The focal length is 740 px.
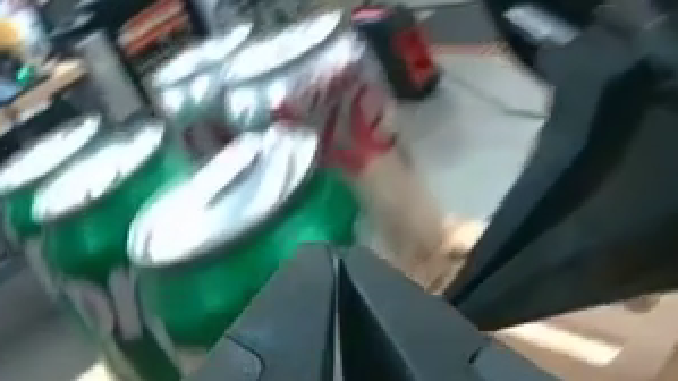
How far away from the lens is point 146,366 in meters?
0.26

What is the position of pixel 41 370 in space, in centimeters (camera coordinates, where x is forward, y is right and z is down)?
(249.8, -103.6, 62.7)

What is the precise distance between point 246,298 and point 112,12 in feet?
10.81

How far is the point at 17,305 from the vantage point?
3027 mm

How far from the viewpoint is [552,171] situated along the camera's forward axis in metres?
0.20

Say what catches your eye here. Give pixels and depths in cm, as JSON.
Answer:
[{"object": "green cans", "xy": [214, 223], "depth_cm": 17.8}]

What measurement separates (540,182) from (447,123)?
2.63 metres

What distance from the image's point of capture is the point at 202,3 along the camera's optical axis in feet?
11.13

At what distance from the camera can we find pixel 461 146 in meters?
2.62

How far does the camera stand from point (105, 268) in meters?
0.24

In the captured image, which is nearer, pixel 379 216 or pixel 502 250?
pixel 502 250

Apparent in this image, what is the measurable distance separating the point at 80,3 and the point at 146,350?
324.0 centimetres

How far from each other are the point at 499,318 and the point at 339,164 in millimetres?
105

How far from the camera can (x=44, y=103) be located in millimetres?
2715

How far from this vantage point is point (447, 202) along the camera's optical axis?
7.719ft

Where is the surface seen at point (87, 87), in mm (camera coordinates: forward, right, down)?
(2826, -1006, -411)

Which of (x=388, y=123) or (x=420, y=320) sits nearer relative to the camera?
(x=420, y=320)
